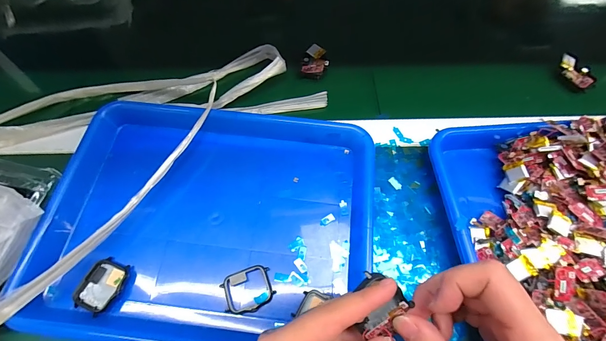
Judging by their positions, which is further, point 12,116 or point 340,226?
point 12,116

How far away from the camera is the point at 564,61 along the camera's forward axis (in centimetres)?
43.0

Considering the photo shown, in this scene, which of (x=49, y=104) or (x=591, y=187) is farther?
(x=49, y=104)

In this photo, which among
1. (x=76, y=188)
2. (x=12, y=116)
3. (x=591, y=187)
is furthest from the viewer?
(x=12, y=116)

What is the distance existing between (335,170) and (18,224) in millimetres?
316

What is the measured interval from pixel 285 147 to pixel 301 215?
0.085 metres

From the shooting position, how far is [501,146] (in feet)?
1.168

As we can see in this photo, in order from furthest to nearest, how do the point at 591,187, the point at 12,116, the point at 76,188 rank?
the point at 12,116 > the point at 76,188 > the point at 591,187

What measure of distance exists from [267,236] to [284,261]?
0.033 metres

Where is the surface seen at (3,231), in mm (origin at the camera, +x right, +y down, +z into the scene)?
(-268, 54, 266)

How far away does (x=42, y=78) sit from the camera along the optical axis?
0.913m

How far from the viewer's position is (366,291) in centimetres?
18.1

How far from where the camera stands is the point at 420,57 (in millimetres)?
1304

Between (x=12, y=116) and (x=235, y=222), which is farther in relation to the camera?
(x=12, y=116)

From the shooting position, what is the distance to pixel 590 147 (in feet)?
1.026

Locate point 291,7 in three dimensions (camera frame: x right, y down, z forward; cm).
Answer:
(-3.9, -57.3, 104.9)

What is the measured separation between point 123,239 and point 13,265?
3.60 inches

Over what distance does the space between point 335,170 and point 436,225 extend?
12.8cm

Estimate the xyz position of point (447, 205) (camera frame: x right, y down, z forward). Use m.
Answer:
(0.153, 0.037, 0.314)

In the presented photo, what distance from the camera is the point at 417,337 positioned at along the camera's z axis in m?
0.184

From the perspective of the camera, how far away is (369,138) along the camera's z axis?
34.7cm

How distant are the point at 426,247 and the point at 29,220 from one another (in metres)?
0.401

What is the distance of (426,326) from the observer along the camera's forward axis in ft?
0.611
